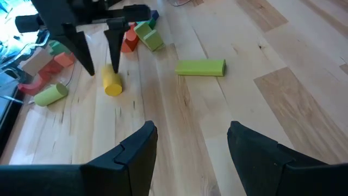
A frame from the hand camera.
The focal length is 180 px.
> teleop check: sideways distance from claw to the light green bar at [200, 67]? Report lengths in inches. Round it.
right: 1 in
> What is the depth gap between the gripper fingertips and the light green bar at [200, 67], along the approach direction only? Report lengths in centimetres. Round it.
roughly 17 cm
